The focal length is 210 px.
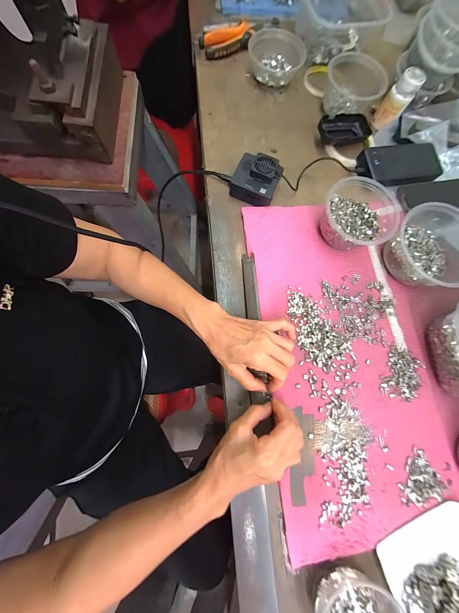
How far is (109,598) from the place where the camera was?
22.0 cm

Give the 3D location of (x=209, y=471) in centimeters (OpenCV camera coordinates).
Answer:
(-2.2, 18.8, 24.4)

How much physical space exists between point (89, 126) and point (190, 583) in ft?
2.69

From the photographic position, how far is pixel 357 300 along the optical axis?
358 millimetres

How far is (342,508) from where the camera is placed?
29.1cm

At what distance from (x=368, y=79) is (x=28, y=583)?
877 millimetres

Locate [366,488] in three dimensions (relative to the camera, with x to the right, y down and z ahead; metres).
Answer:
(0.193, 0.256, 0.301)

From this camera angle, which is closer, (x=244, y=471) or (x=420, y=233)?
(x=244, y=471)

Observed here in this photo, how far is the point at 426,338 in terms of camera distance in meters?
0.35

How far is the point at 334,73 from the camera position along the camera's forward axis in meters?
0.43

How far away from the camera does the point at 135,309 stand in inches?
19.73

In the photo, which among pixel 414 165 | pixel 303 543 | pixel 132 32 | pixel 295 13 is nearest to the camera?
pixel 303 543

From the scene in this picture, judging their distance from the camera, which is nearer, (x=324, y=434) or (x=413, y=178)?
(x=324, y=434)

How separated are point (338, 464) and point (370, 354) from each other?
16.8cm

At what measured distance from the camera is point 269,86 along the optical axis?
43.9 centimetres

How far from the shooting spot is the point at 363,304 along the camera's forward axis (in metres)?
0.36

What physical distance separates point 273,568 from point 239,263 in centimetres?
42.8

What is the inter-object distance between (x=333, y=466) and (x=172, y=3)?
42.63 inches

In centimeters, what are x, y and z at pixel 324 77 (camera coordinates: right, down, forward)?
(20.0, -48.1, 45.0)

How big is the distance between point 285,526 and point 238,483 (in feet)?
0.43

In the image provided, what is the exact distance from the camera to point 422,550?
0.29m

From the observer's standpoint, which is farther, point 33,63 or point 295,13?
point 295,13

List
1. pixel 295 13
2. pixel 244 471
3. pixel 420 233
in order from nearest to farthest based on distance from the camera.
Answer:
pixel 244 471 < pixel 420 233 < pixel 295 13
